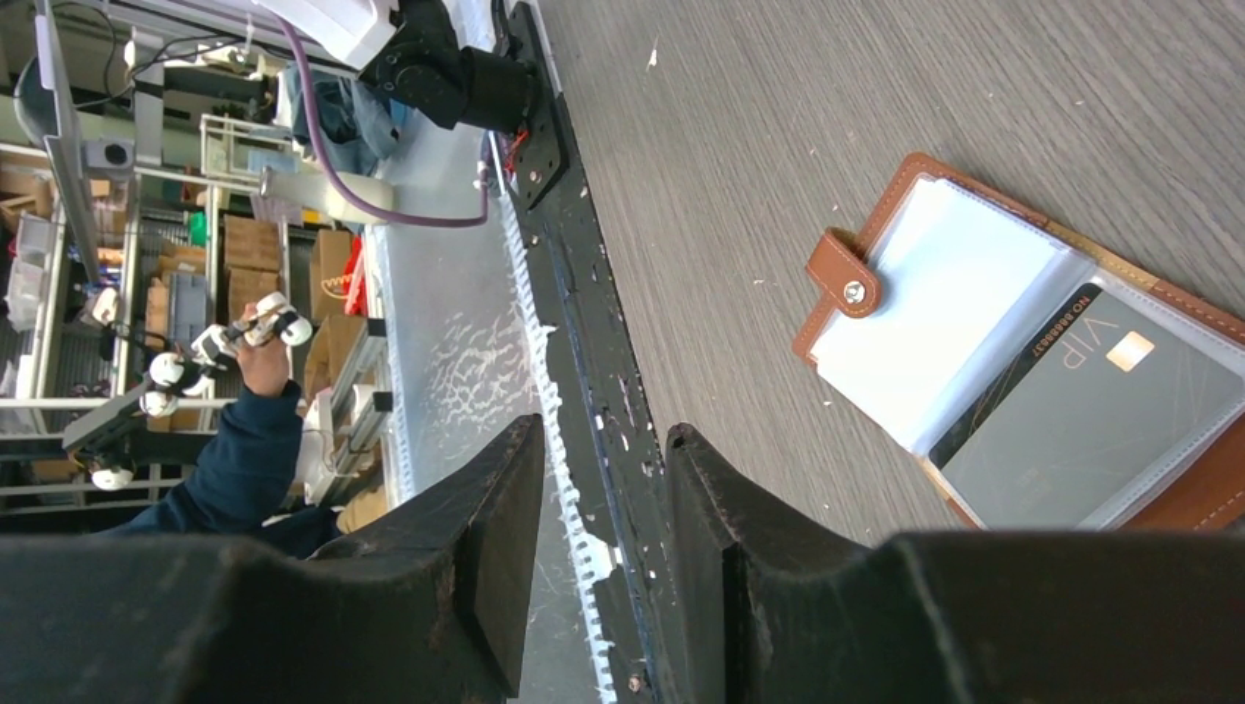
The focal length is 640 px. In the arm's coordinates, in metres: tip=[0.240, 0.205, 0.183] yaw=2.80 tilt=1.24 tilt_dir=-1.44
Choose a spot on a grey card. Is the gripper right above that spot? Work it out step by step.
Grey card: at (1118, 399)
Spot straight below the gripper: (938, 436)
Offset right in the picture ≈ 0.062 m
Offset up in the picture ≈ 0.010 m
Picture right, in the arm's axes = (cos(yaw), sin(yaw)) = (cos(2.80), sin(2.80)) = (-0.942, 0.335)
Picture up, in the arm's axes = (-sin(yaw), cos(yaw)) = (-0.335, -0.942)
Move = offset right × picture right + offset up × picture up = 0.062 × (-0.942, 0.335) + 0.010 × (-0.335, -0.942) = (-0.062, 0.011) m
New position = tip + move = (0.240, 0.205) + (-0.062, 0.011) = (0.178, 0.216) m
Distance to move = √((-0.062)² + 0.011²) = 0.063 m
Lined up (within 0.02 m)? 0.063 ≥ 0.02, so no
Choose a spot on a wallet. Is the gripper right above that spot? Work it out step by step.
Wallet: at (1191, 495)
Spot straight below the gripper: (938, 436)
Offset right in the picture ≈ 0.076 m
Offset up in the picture ≈ -0.017 m
Picture right, in the arm's axes = (cos(yaw), sin(yaw)) = (cos(2.80), sin(2.80)) = (-0.942, 0.335)
Picture up, in the arm's axes = (-sin(yaw), cos(yaw)) = (-0.335, -0.942)
Move = offset right × picture right + offset up × picture up = 0.076 × (-0.942, 0.335) + (-0.017) × (-0.335, -0.942) = (-0.066, 0.041) m
New position = tip + move = (0.240, 0.205) + (-0.066, 0.041) = (0.174, 0.246) m
Distance to move = √((-0.066)² + 0.041²) = 0.078 m
Lined up (within 0.02 m)? 0.078 ≥ 0.02, so no
